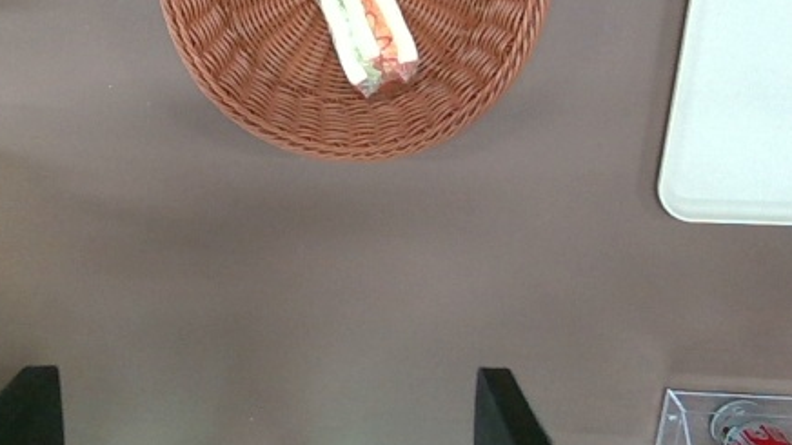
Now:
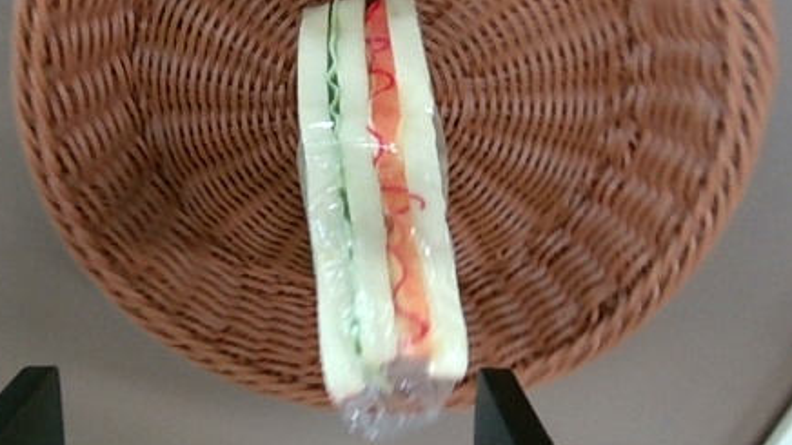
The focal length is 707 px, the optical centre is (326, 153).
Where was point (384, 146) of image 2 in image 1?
out of view
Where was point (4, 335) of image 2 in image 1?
[169, 191]
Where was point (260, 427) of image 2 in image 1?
[339, 218]
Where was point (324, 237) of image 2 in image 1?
[333, 18]
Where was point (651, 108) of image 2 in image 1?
out of view
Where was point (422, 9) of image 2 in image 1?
out of view
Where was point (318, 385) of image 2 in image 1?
[360, 144]
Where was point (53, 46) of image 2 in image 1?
out of view
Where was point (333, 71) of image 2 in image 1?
out of view
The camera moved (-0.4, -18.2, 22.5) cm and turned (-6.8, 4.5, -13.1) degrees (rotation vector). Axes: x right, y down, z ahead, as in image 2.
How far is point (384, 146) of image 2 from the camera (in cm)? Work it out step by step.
In image 1: out of view, so can't triangulate
Estimated depth ≈ 25.5 cm
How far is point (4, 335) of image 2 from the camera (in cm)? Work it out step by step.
In image 1: (169, 191)
Lens distortion: small
Without the rotation = (169, 191) rotated by (6.8, -4.5, 13.1) degrees = (114, 64)
Disparity in y = 64 − 335 = -271 px
Pixels from centre = 64 − 153 = -89 px
Depth = (focal length × move down − pixels from centre × move ahead) ÷ disparity = (707 × (-18.2) − (-89) × 22.5) ÷ (-271) = (-12867.4 − (-2002.5)) ÷ (-271) = -10864.9 ÷ (-271) = 40.1 cm
